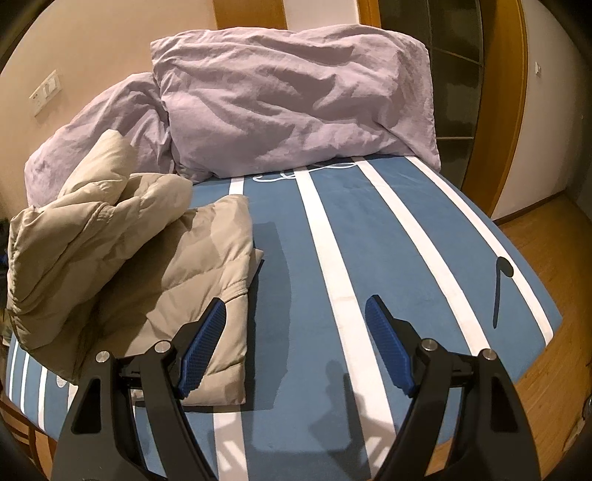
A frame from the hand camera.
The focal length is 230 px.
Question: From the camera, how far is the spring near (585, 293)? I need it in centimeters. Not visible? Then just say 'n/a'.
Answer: n/a

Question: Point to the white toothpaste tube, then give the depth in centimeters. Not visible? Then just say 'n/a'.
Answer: n/a

